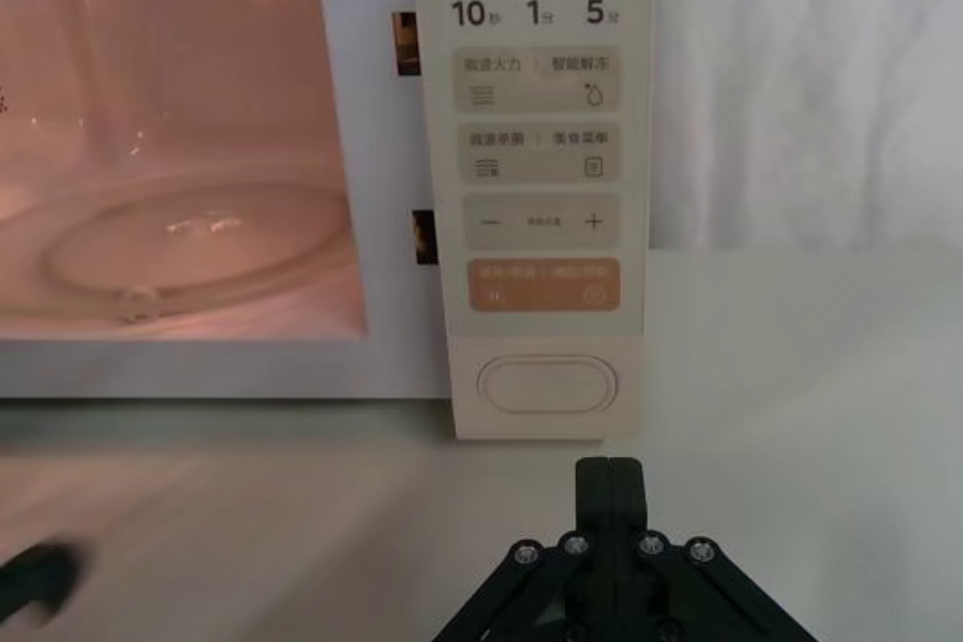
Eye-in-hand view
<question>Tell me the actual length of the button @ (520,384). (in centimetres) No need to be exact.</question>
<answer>It comes to about 6 cm.</answer>
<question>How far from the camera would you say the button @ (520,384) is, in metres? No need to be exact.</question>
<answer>Roughly 0.29 m from the viewpoint.</answer>
